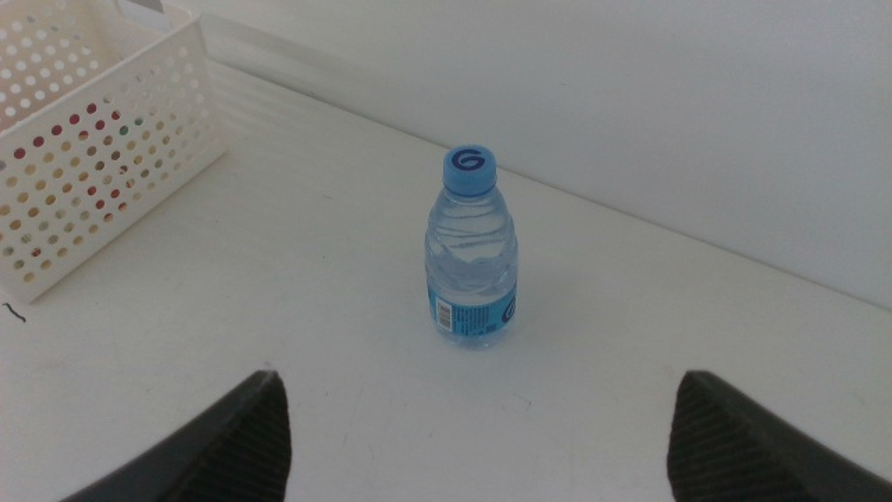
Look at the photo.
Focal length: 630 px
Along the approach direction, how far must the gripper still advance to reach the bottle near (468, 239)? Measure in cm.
27.1cm.
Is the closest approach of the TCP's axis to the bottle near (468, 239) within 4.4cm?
No.
